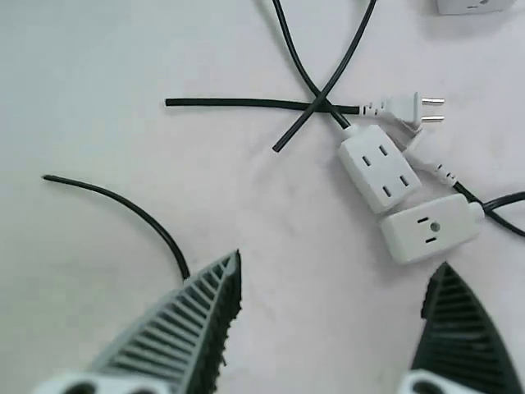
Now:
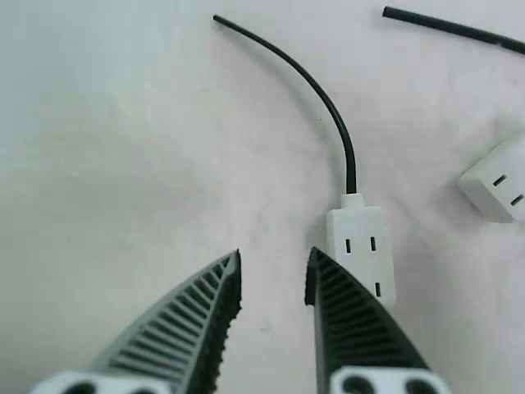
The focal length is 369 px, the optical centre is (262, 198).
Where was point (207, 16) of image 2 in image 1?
[38, 177]
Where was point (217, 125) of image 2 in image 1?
[68, 264]
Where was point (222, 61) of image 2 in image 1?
[59, 209]
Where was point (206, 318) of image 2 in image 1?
on the gripper
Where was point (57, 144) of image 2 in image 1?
out of view
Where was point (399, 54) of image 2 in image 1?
[197, 160]
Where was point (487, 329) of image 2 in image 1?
[335, 359]
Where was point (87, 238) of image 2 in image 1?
out of view
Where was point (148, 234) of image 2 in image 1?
[34, 378]
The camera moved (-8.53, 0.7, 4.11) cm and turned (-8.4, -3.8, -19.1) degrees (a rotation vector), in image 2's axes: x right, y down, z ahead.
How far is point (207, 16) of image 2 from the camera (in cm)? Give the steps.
In image 1: (38, 177)
Lens distortion: small
With the camera's turn undone = (38, 177) rotated by (8.4, 3.8, 19.1) degrees = (91, 56)
Disparity in x = 91 − 207 = -116 px
Pixels from centre = 91 − 262 = -171 px
Depth = (focal length × move right − pixels from centre × move ahead) ÷ disparity = (369 × (-8.53) − (-171) × 4.11) ÷ (-116) = (-3147.57 − (-702.81)) ÷ (-116) = -2444.76 ÷ (-116) = 21.1 cm
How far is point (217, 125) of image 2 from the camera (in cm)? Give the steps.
In image 1: (68, 264)
Lens distortion: small
With the camera's turn undone = (68, 264) rotated by (8.4, 3.8, 19.1) degrees = (97, 148)
Disparity in x = 97 − 217 = -120 px
Pixels from centre = 97 − 262 = -165 px
Depth = (focal length × move right − pixels from centre × move ahead) ÷ disparity = (369 × (-8.53) − (-165) × 4.11) ÷ (-120) = (-3147.57 − (-678.15)) ÷ (-120) = -2469.42 ÷ (-120) = 20.6 cm
